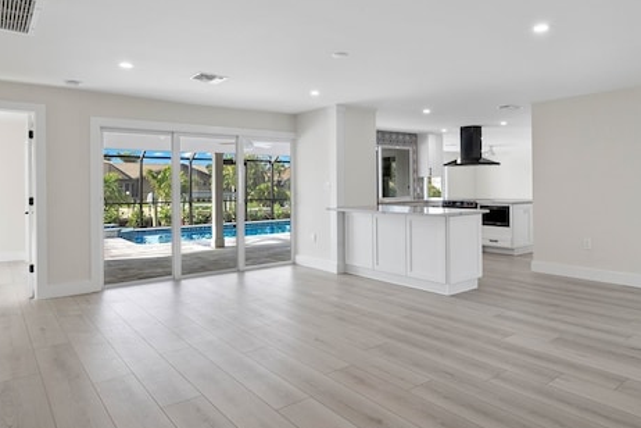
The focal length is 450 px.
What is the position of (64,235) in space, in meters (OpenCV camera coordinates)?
(-2.95, 0.23, 5.59)

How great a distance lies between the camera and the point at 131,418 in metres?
2.58

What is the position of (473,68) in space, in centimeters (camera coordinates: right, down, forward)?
(157, -148, 435)

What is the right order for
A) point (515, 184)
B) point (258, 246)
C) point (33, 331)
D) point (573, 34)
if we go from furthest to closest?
1. point (515, 184)
2. point (258, 246)
3. point (33, 331)
4. point (573, 34)

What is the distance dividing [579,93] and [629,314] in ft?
9.59

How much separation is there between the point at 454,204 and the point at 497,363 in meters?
5.52

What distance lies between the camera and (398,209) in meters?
6.04

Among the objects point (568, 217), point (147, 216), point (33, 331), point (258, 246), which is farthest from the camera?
point (258, 246)

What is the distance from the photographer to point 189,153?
675 cm

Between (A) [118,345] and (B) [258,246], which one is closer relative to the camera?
(A) [118,345]

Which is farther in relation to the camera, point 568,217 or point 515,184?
point 515,184

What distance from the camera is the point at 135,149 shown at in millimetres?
6681

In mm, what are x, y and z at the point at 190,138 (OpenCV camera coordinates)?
(-1817, -1091, 6558)

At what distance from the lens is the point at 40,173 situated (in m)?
5.42

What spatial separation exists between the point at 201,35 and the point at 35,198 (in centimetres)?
318

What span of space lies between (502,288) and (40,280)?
535 cm

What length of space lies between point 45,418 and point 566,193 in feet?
19.5

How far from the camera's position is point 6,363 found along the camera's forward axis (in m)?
3.52

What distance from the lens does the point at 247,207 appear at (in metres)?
7.16

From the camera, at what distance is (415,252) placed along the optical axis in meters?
5.40

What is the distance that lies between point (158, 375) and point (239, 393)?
657 mm

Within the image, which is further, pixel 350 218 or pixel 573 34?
pixel 350 218

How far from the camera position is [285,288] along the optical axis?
563cm
